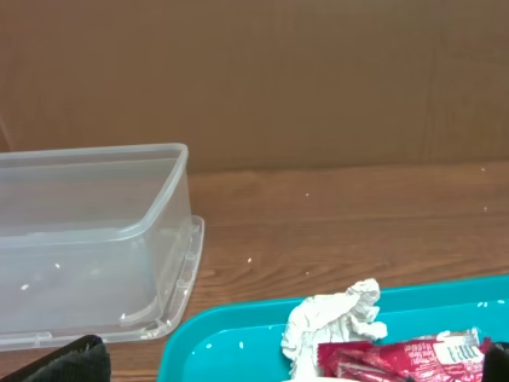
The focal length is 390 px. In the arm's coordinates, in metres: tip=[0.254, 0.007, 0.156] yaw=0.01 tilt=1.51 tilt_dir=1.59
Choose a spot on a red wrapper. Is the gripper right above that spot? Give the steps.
Red wrapper: pixel (426, 368)
Where the gripper would land: below the picture
Error right in the picture: about 0.086 m
Error up in the picture: about 0.120 m
Picture right, in the arm's axes = (cos(yaw), sin(yaw)) = (cos(0.01), sin(0.01)) = (1.000, 0.010)
Picture up, in the arm's axes = (-sin(yaw), cos(yaw)) = (-0.010, 1.000)
Move = error right * picture right + error up * picture up = 0.086 * (1.000, 0.010) + 0.120 * (-0.010, 1.000) = (0.085, 0.121) m
Target = tip + move = (0.254, 0.007) + (0.085, 0.121) = (0.339, 0.128) m
Distance to move = sqrt(0.085^2 + 0.121^2) = 0.148 m
Lined up (within 0.02 m)? 0.148 >= 0.02, so no
